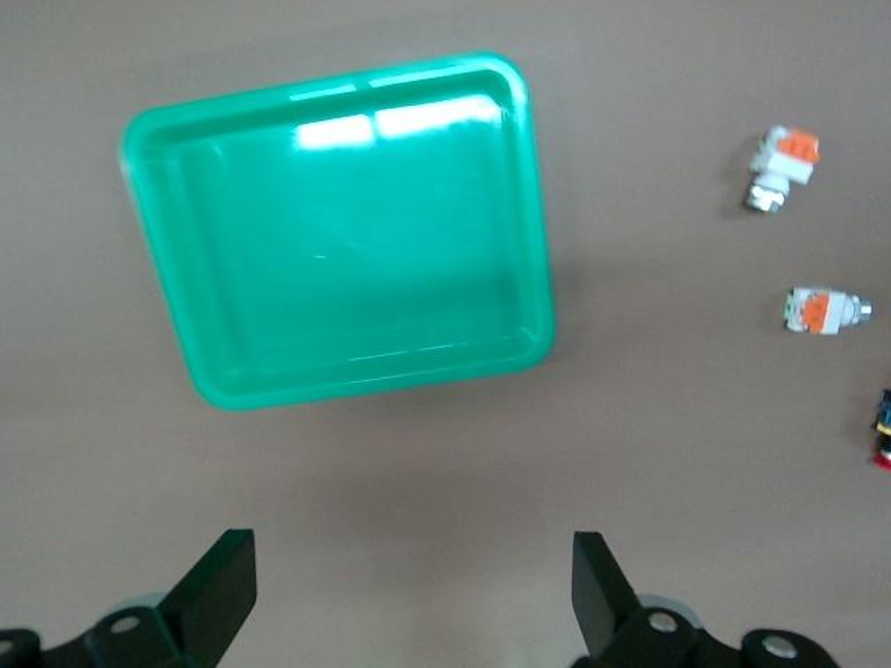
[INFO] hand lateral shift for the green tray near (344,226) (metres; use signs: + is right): -0.083
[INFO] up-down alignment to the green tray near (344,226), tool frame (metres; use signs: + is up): 0.135
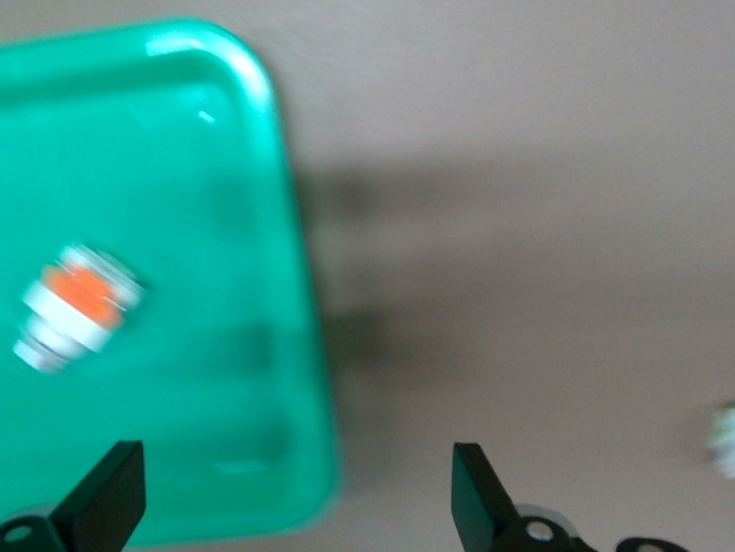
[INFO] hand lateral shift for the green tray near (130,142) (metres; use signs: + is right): -0.092
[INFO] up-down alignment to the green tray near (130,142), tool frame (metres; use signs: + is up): 0.111
